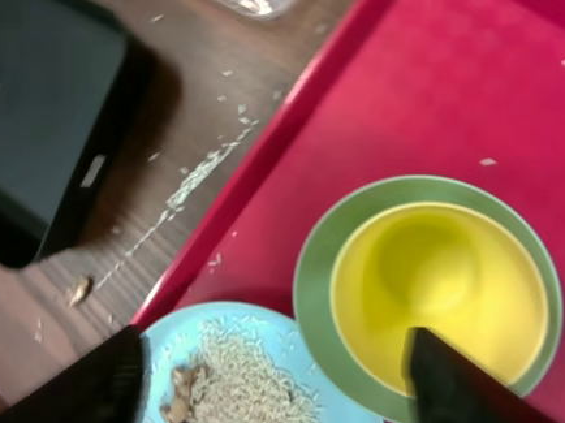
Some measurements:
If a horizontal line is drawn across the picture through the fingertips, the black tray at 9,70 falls above it.
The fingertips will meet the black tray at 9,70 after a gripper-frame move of 21.0 cm left, 2.1 cm up and 26.3 cm forward.
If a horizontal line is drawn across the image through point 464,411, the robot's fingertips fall above it.
